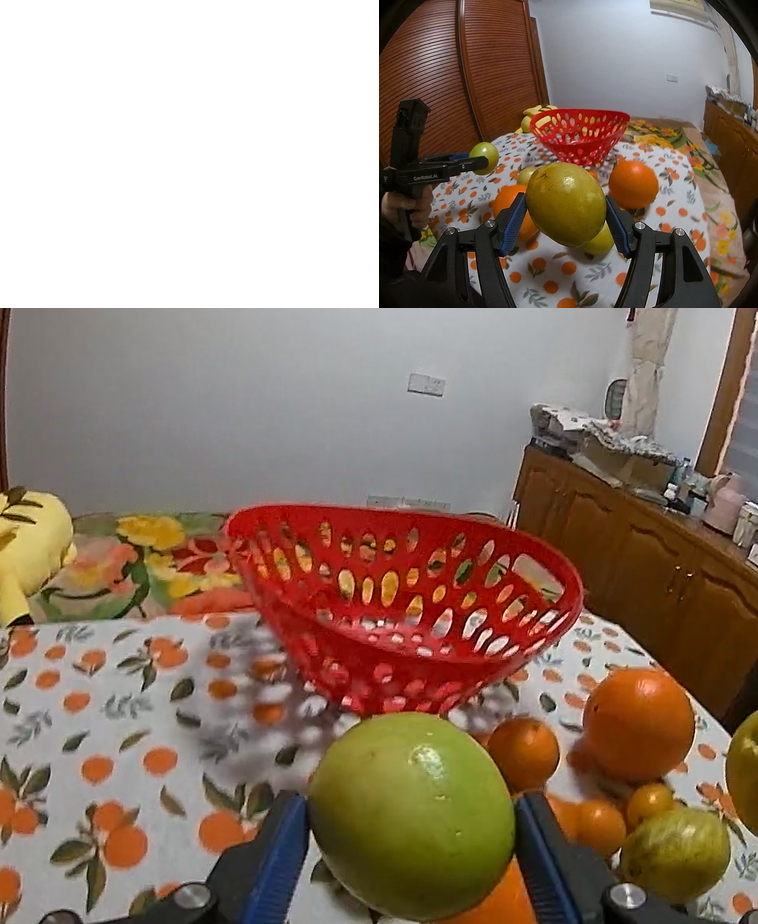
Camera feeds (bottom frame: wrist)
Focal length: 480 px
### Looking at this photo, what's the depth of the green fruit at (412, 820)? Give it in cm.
9.3 centimetres

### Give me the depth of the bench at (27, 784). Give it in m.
0.212 metres

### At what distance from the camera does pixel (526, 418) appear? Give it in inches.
86.4 inches

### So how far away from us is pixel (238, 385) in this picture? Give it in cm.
179.4 centimetres

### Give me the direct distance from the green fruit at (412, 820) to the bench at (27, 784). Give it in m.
0.248 metres

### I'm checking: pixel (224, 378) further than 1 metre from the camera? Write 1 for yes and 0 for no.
1

